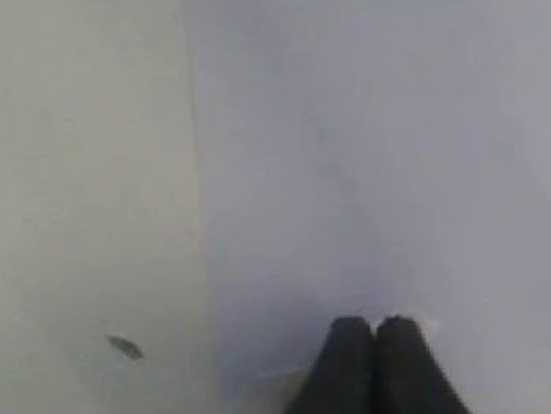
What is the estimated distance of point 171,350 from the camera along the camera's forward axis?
122 millimetres

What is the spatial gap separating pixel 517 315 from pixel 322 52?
0.184ft

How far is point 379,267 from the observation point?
127 mm

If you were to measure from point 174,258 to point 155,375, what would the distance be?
1.8cm

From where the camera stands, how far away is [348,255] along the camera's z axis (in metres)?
0.126

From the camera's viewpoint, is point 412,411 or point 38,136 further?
point 38,136

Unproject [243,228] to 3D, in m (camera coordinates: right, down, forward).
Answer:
(-0.005, 0.003, 0.122)

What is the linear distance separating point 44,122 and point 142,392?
0.042 meters

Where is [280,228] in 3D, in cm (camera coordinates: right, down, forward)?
(0.1, 0.3, 12.4)

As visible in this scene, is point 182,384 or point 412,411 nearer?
point 412,411

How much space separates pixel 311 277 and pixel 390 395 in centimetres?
3.6

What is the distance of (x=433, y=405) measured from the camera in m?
0.089

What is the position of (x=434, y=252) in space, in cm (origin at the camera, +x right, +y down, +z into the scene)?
(2.7, 0.8, 12.8)

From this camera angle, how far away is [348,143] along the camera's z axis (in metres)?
0.124

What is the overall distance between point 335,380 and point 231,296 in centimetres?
3.2

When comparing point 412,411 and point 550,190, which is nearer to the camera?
point 412,411

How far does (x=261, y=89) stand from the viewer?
12.1 centimetres

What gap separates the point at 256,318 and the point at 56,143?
4.0 cm

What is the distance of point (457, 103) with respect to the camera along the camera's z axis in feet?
0.417

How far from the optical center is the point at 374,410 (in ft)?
0.304

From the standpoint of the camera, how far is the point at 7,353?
0.387 feet
